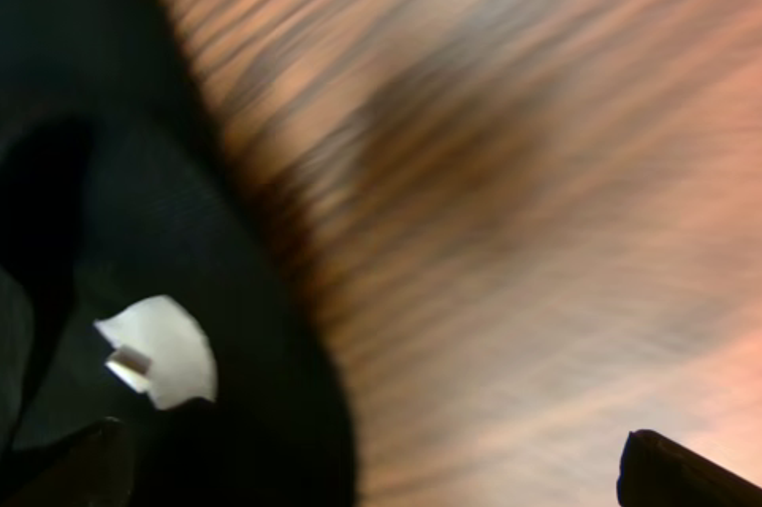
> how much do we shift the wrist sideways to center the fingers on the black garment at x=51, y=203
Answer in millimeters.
Left by 83 mm.
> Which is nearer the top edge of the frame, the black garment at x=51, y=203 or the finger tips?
The black garment at x=51, y=203.
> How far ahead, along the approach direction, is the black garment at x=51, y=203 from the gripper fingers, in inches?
2.1 in.
